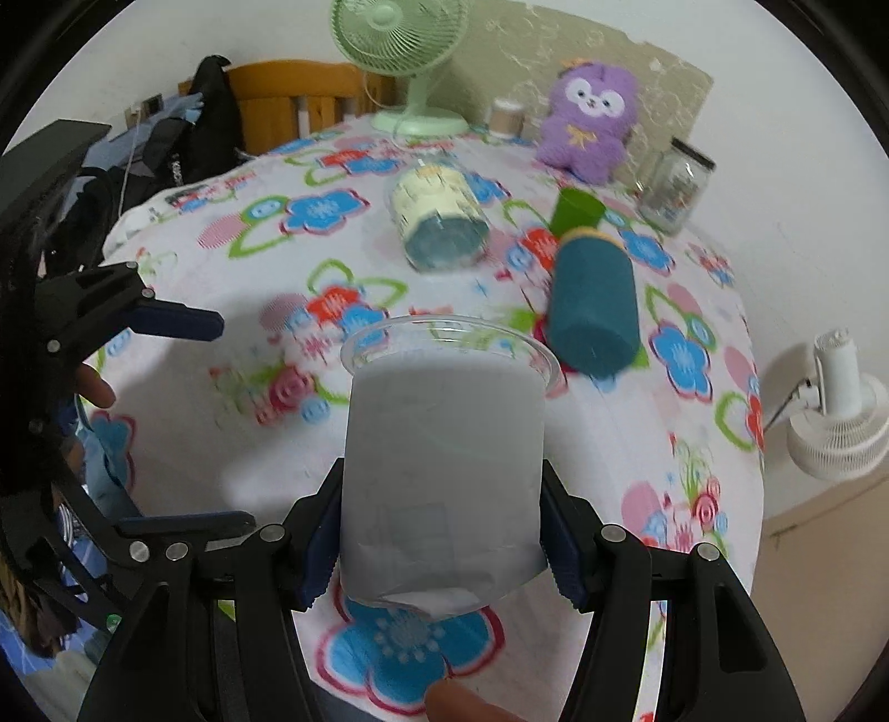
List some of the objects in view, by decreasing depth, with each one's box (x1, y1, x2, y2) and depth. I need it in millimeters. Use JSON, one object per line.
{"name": "clear glass jar", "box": [636, 138, 716, 235], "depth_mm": 332}
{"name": "green cup", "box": [550, 188, 606, 239], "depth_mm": 283}
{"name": "clear glass jar", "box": [387, 157, 490, 272], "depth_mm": 215}
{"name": "teal cylindrical bottle", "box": [546, 228, 641, 378], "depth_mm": 185}

